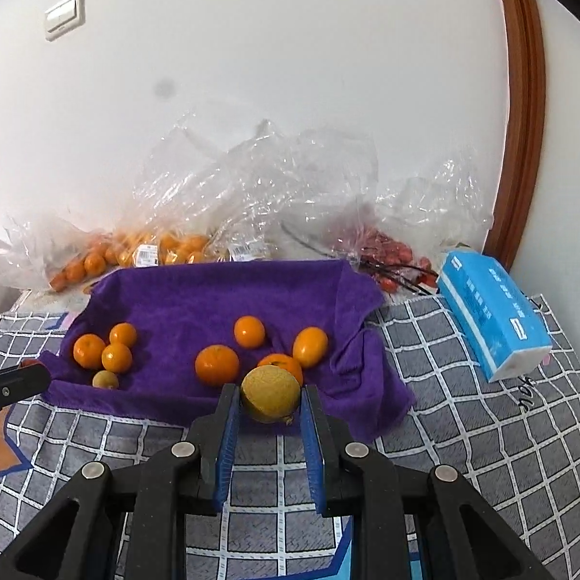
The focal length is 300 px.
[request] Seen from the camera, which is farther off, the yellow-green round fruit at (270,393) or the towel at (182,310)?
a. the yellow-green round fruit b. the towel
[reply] b
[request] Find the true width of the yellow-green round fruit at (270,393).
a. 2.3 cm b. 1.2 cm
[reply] a
